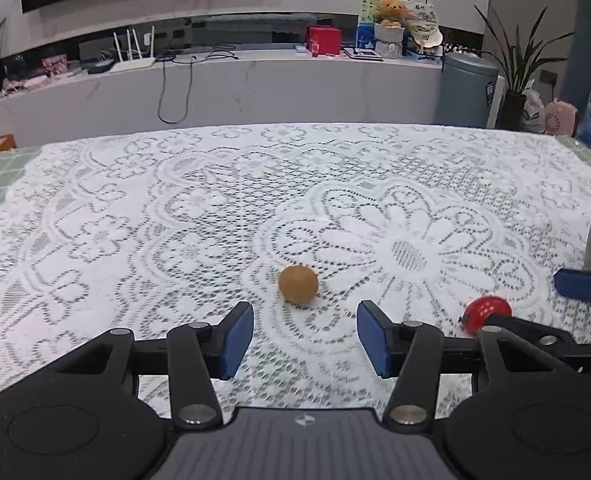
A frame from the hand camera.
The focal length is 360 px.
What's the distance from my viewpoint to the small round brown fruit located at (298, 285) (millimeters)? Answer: 239
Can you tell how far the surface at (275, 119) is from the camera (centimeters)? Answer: 152.8
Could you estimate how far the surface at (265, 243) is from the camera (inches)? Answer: 11.8
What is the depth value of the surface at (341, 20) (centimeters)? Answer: 152.3
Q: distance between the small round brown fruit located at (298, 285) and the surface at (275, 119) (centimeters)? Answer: 140.8
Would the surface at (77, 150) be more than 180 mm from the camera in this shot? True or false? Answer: True
